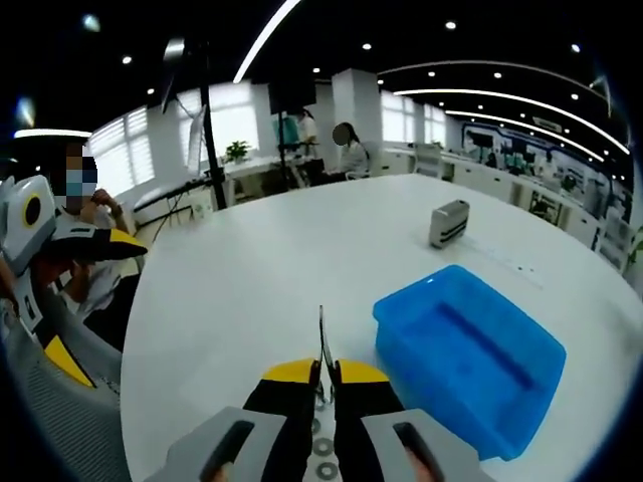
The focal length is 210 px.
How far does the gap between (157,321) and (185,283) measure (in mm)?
85

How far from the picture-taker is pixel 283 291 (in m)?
0.259

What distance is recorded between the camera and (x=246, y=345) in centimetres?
18.9

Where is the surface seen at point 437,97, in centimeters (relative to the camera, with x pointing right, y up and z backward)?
(308.4, 433.1, -392.6)

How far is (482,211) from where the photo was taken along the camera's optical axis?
493 mm

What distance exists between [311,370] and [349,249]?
0.862 feet

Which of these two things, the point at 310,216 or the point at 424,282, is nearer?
the point at 424,282

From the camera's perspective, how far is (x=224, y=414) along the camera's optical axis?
4.8 centimetres

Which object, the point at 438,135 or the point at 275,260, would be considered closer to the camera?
the point at 275,260

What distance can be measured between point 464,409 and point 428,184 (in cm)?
85.9

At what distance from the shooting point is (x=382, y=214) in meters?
0.467

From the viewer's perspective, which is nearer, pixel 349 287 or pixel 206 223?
pixel 349 287

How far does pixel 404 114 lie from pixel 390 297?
5.991 metres

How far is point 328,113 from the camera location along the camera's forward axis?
12.611ft

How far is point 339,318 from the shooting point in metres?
0.217

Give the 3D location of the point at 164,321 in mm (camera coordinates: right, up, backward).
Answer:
(-210, -86, -209)

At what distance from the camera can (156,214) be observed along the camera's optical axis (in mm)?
2824
